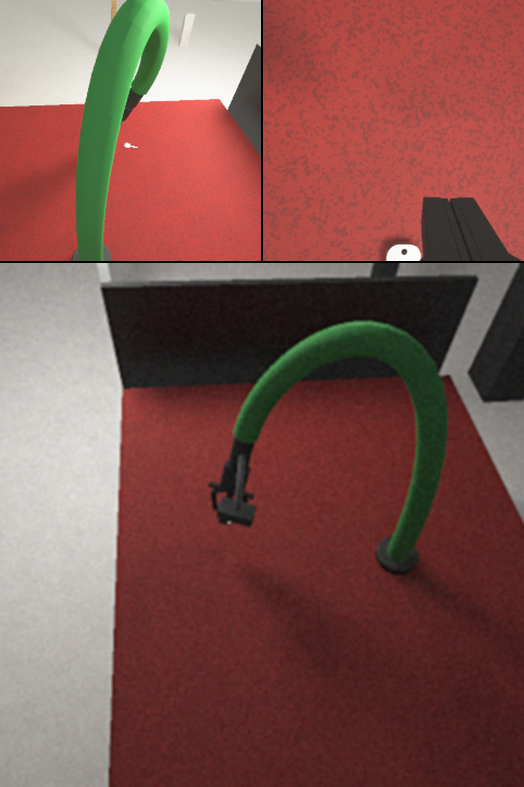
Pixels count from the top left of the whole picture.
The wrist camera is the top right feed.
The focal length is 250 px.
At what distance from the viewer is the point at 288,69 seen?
13.7 centimetres

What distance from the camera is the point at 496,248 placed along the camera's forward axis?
0.235 ft

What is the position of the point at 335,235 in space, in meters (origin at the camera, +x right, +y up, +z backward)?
(-0.034, -0.061, -0.150)

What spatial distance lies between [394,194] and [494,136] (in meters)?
0.074

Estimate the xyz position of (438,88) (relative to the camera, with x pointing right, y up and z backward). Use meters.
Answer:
(0.028, 0.027, -0.154)

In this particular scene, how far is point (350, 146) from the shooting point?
14.7 cm

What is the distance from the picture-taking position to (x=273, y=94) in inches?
5.37

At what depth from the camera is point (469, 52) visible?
156 millimetres

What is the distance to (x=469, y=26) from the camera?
0.154 meters

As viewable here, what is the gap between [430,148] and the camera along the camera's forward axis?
6.14 inches

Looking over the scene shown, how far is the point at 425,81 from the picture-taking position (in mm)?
152

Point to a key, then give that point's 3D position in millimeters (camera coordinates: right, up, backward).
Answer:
[400,258], at (4, -74, -154)
